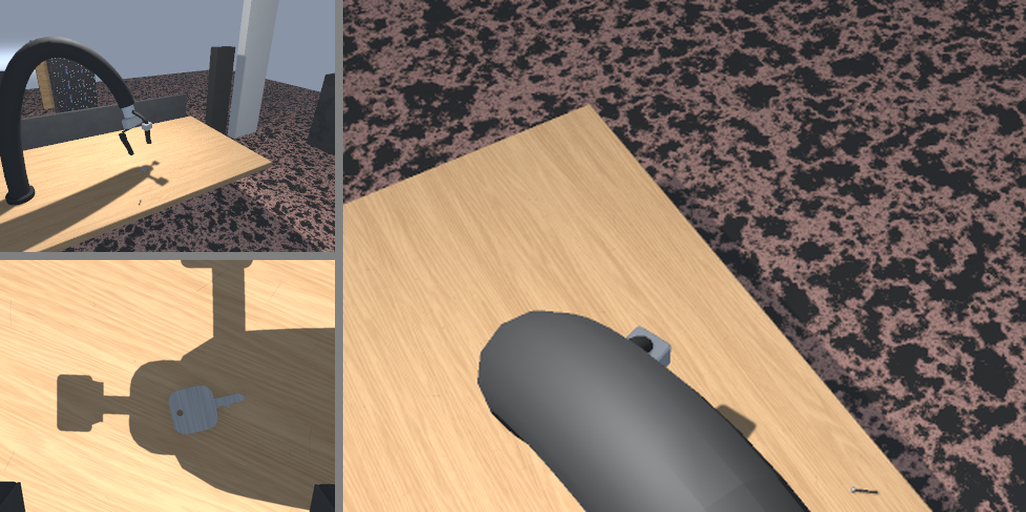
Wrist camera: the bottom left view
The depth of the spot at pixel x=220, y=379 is 19.4 centimetres.
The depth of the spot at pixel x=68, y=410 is 20.3 centimetres.
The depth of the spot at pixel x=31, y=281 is 20.1 centimetres.
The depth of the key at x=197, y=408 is 19.3 centimetres.
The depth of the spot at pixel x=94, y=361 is 20.0 centimetres.
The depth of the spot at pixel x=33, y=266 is 20.0 centimetres.
